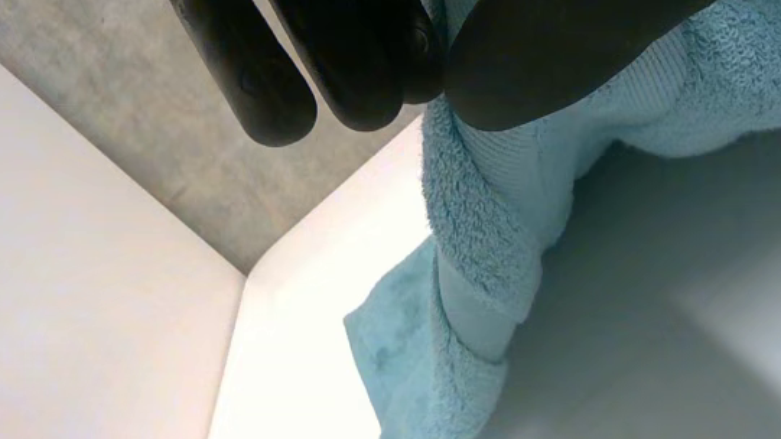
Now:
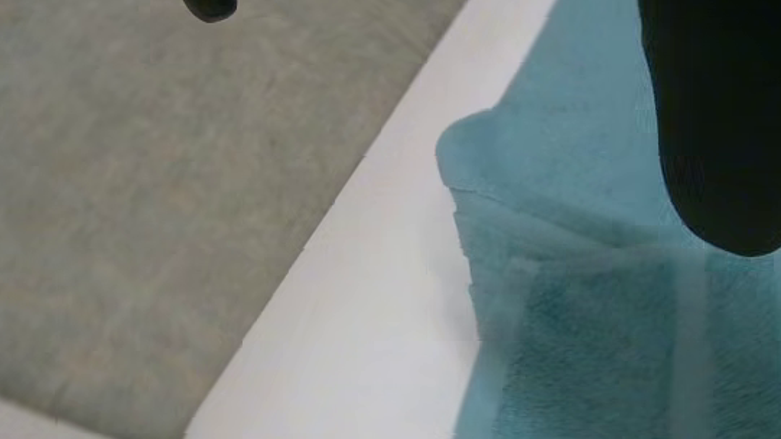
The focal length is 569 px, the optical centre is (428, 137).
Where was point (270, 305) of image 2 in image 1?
[351, 179]
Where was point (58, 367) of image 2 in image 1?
[181, 174]
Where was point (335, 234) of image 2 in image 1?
[419, 134]
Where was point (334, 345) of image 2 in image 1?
[388, 219]
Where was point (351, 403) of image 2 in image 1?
[386, 263]
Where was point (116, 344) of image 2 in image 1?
[225, 170]
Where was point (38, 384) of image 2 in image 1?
[165, 182]
